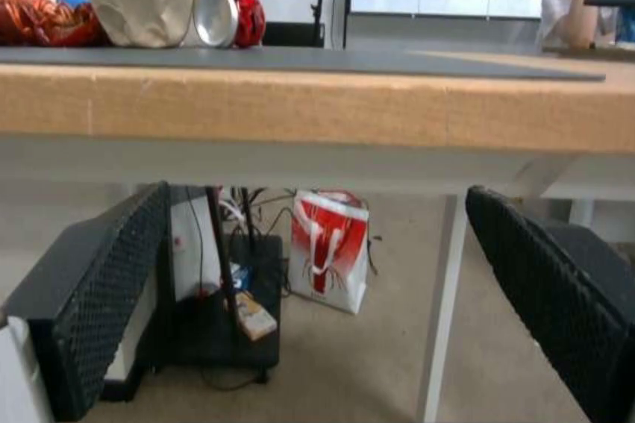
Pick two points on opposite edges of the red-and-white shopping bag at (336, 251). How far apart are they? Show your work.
Actual size ≈ 29.1 cm
Edge pixels: (291, 249), (367, 254)
Size in the image = √((367 - 291)² + (254 - 249)²) = 76 px
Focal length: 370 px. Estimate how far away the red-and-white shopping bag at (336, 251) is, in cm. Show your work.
Distance = focal length × actual size / size in the image = 370 × 29.1 / 76 = 141.7 cm
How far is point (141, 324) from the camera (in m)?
1.11
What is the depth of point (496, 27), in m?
2.75
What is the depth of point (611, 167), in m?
0.23
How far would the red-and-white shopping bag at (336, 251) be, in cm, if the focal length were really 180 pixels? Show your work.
Distance = focal length × actual size / size in the image = 180 × 29.1 / 76 = 68.9 cm
